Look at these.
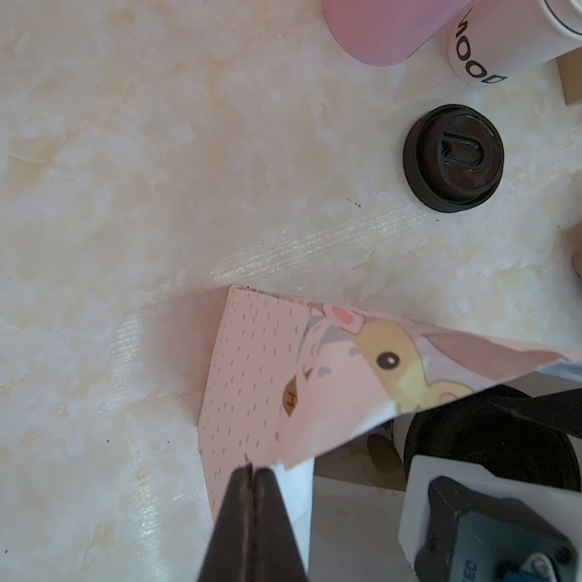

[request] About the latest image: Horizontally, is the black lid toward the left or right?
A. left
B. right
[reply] B
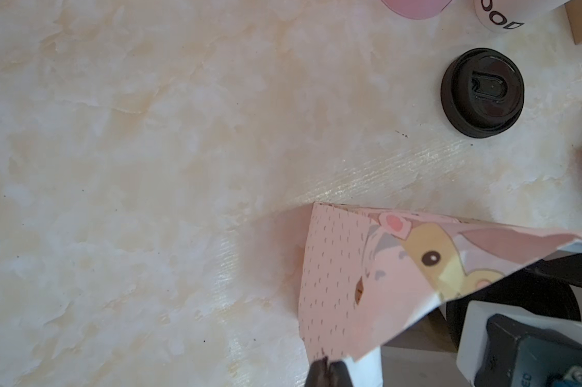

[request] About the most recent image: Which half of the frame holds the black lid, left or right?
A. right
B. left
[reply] A
